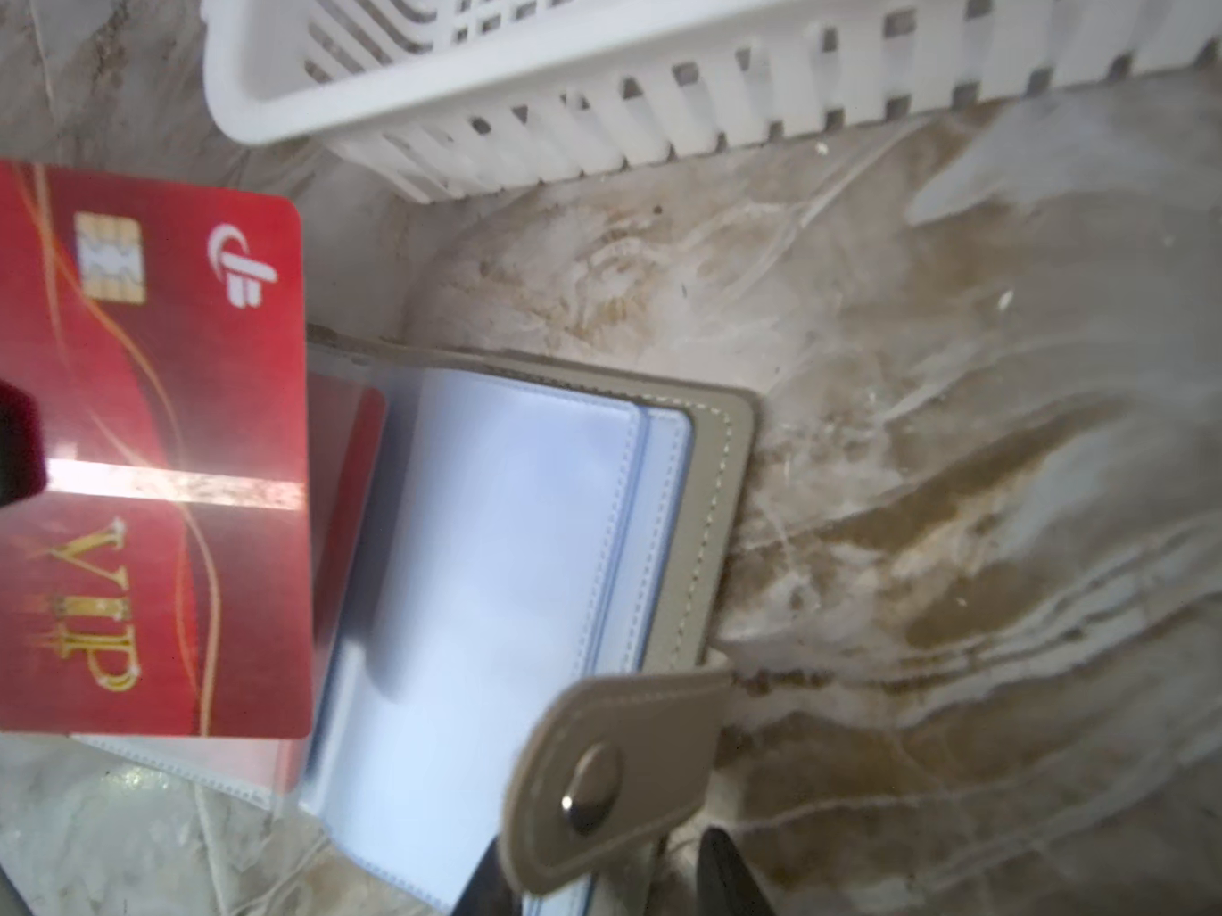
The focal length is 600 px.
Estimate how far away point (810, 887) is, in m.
0.10
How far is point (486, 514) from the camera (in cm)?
12.1
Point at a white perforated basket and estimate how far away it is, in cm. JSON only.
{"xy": [476, 93], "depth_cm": 9.1}
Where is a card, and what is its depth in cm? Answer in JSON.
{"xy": [114, 293], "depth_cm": 8.7}
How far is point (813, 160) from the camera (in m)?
0.11
